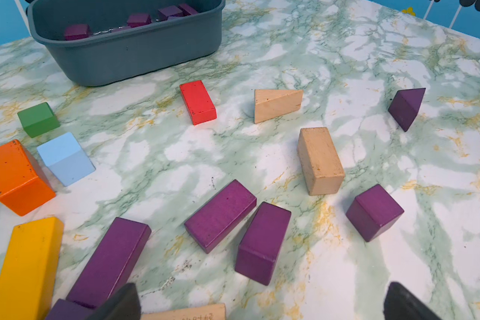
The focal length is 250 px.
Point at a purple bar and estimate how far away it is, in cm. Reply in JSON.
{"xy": [263, 238], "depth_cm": 19.9}
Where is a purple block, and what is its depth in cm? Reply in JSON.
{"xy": [211, 224], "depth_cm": 20.9}
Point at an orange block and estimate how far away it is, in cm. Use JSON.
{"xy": [19, 183], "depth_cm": 20.8}
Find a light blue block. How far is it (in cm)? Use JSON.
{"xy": [64, 157], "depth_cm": 22.6}
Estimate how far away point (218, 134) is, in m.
0.293
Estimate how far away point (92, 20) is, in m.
0.398
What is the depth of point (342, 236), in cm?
22.1
